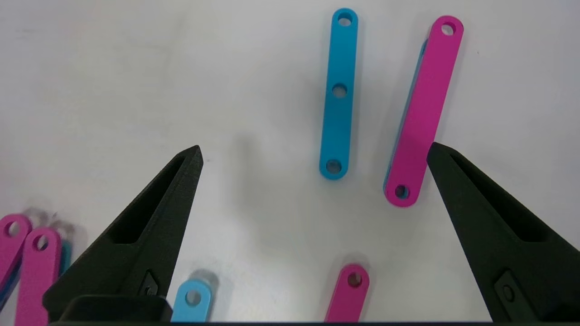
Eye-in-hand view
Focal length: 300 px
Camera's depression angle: 80°
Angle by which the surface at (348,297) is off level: 2°
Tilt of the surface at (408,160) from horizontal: 1°
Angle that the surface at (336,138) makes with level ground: 2°
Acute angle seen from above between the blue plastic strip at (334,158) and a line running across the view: 84°
